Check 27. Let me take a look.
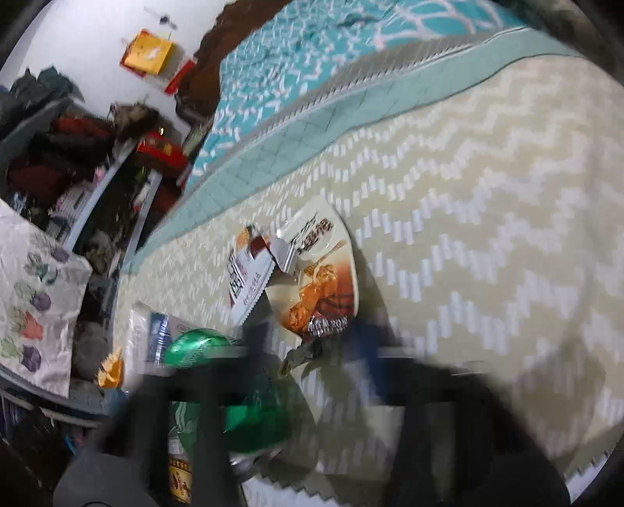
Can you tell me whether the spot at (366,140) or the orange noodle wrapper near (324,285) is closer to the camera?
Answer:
The orange noodle wrapper near (324,285)
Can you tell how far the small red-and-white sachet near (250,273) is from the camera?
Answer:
16.9cm
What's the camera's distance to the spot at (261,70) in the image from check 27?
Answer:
82.9cm
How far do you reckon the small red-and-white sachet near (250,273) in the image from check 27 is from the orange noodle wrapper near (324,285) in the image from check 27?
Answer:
6.3cm
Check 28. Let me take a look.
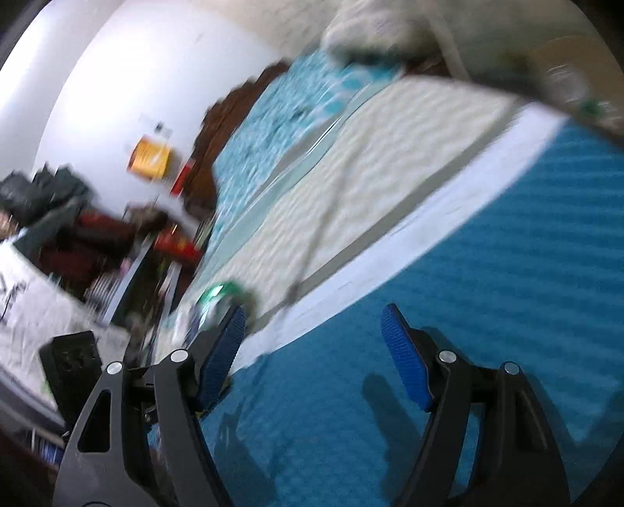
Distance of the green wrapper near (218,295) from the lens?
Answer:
29.3cm
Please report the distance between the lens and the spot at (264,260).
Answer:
37.8cm
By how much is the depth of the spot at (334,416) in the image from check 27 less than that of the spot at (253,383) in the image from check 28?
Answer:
11.6cm
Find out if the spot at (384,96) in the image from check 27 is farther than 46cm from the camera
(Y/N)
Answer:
N
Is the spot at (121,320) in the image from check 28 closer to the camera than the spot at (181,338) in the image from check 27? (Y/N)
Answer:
N
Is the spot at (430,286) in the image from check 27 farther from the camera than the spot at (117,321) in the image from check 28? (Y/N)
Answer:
N
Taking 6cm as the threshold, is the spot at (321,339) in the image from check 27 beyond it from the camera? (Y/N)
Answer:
Y
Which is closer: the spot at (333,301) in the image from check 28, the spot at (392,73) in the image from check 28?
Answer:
The spot at (333,301) in the image from check 28
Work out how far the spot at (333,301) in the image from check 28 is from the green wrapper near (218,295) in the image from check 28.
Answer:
16.6cm
